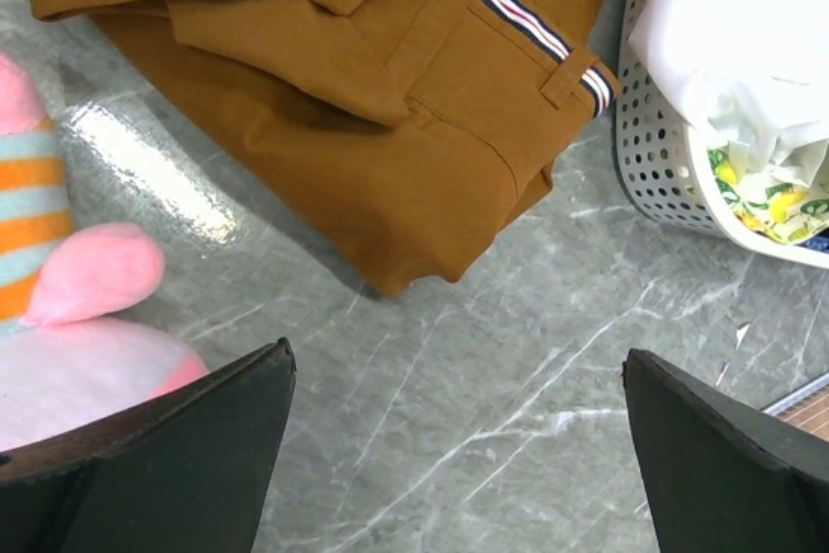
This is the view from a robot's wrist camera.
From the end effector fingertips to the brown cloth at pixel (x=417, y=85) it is 156 mm.
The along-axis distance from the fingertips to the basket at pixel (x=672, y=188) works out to 187 mm.
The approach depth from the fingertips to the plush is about 15 mm.
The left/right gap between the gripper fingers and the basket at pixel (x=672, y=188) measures 116 mm right.
